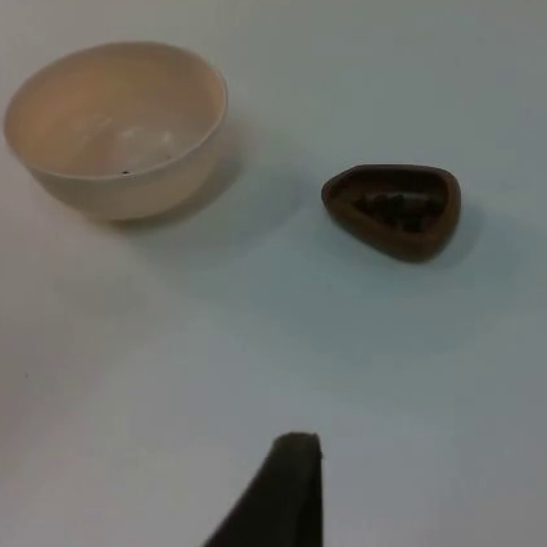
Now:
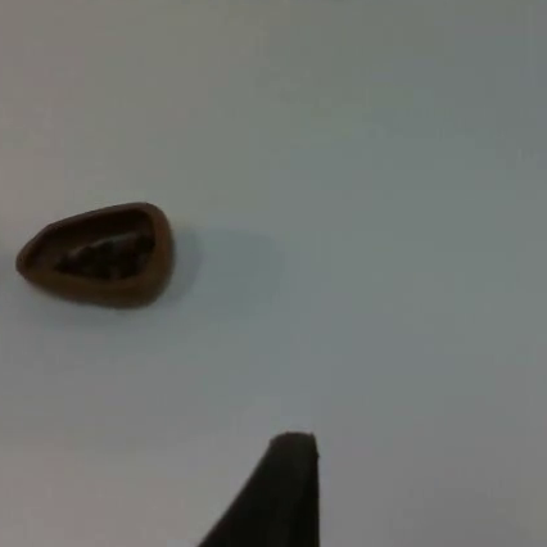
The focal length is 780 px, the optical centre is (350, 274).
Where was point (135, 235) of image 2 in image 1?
[426, 197]
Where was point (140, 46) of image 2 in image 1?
[479, 27]
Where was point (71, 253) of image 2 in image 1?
[368, 197]
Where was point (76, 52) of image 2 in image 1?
[420, 20]
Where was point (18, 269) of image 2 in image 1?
[322, 196]
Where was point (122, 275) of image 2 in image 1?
[407, 229]
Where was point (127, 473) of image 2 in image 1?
[364, 403]
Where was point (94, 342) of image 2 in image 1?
[366, 280]
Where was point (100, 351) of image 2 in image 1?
[369, 290]
